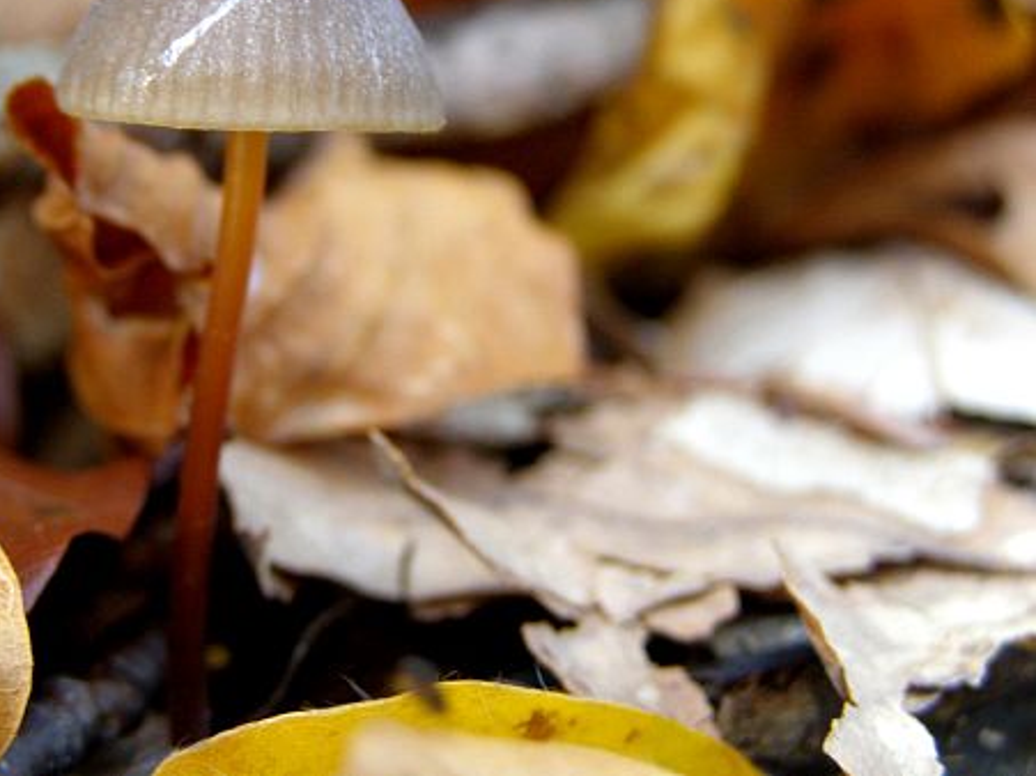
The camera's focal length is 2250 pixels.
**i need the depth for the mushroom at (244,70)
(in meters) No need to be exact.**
roughly 0.11 m

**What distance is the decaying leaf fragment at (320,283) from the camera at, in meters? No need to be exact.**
roughly 0.15 m

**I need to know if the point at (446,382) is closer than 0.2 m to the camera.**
yes

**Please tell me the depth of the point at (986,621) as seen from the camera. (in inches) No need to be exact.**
roughly 5 in

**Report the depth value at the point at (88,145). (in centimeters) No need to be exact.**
roughly 13 cm

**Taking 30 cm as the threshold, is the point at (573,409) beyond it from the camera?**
no

